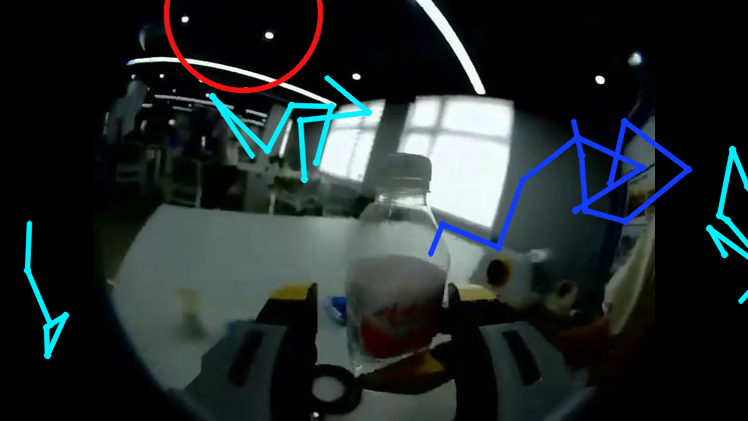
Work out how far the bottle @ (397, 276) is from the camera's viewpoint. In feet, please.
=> ~0.3 feet
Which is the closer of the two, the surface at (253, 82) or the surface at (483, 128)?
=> the surface at (483, 128)
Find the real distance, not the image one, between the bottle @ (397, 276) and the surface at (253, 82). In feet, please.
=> ~17.3 feet
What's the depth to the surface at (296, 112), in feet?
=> ~16.3 feet
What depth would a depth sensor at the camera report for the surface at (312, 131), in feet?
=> ~16.0 feet
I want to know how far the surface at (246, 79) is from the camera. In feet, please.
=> ~9.2 feet
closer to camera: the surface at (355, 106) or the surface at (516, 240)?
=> the surface at (516, 240)
